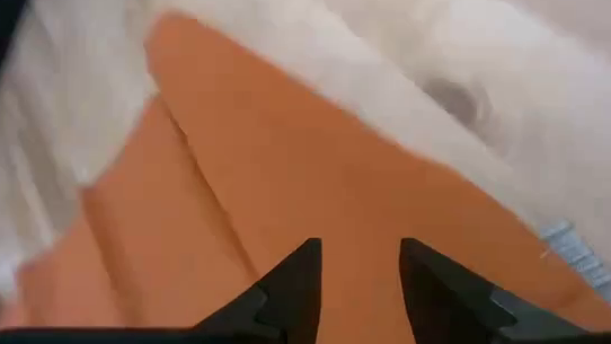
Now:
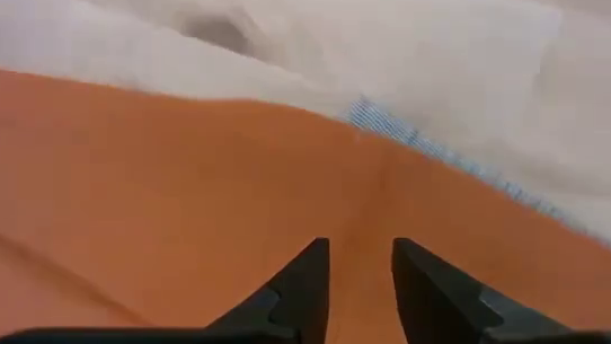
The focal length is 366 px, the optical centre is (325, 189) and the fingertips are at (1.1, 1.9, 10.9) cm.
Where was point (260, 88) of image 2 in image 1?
[467, 163]
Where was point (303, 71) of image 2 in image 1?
[515, 166]
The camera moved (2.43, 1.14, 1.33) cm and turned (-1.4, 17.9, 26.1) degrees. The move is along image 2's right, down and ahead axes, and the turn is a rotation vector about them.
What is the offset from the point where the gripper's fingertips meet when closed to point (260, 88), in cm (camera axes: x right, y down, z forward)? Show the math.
In image 1: (467, 163)
Lens distortion: small
Without the rotation = (467, 163) rotated by (1.4, -17.9, -26.1) degrees = (324, 124)
Shift in x = 324 - 260 = 64 px
Pixels from centre = 324 - 325 = -1 px
Depth = (focal length * move right - pixels from centre * move ahead) / shift = (366 * 2.43 - (-1) * 1.33) / 64 = (889.38 - (-1.33)) / 64 = 890.71 / 64 = 13.9 cm
Right of the camera = (x - centre x) * depth / focal length = (260 - 325) * 13.9 / 366 = -2.5 cm
Down from the camera = (y - centre y) * depth / focal length = (88 - 189) * 13.9 / 366 = -3.8 cm
Offset = (right, down, depth) - fingertips = (-2.5, -3.8, 13.9) - (1.1, 1.9, 10.9) = (-3.6, -5.7, 3.0) cm
Would closing now pinch that exact spot? no
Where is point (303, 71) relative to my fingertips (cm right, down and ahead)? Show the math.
In image 1: (515, 166)
Lens distortion: small
Without the rotation = (515, 166) rotated by (1.4, -17.9, -26.1) degrees = (363, 110)
Shift in x = 363 - 303 = 60 px
Pixels from centre = 363 - 325 = 38 px
Depth = (focal length * move right - pixels from centre * move ahead) / shift = (366 * 2.43 - 38 * 1.33) / 60 = (889.38 - 50.54) / 60 = 838.84 / 60 = 14.0 cm
Right of the camera = (x - centre x) * depth / focal length = (303 - 325) * 14.0 / 366 = -0.8 cm
Down from the camera = (y - centre y) * depth / focal length = (71 - 189) * 14.0 / 366 = -4.5 cm
Offset = (right, down, depth) - fingertips = (-0.8, -4.5, 14.0) - (1.1, 1.9, 10.9) = (-1.9, -6.4, 3.1) cm
Would closing now pinch that exact spot? no
